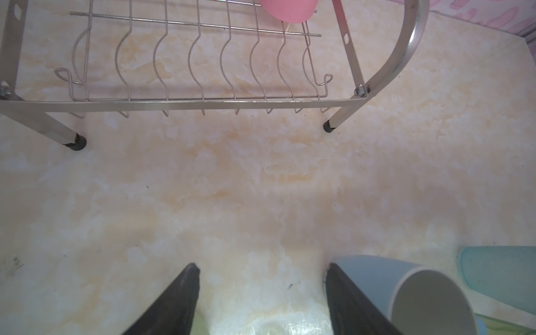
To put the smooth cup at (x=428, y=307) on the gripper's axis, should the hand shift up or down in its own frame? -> Down
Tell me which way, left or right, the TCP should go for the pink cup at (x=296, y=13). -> Right
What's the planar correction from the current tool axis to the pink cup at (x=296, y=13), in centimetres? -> Right 5 cm, up 14 cm
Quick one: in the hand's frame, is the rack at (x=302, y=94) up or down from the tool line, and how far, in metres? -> Up 0.05 m
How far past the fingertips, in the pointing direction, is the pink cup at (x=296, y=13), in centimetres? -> 22 cm
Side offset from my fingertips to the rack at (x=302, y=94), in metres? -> Right 0.07 m
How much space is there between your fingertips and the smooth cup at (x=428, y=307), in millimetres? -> 186 mm
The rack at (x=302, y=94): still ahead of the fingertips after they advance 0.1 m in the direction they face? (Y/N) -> Y
